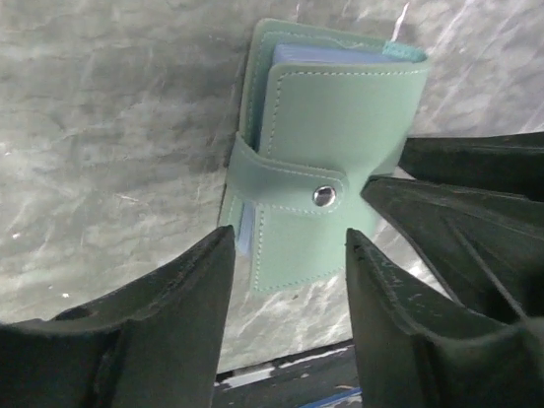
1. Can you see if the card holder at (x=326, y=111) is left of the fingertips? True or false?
false
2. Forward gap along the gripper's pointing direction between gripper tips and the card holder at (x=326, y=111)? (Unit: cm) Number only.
3.7
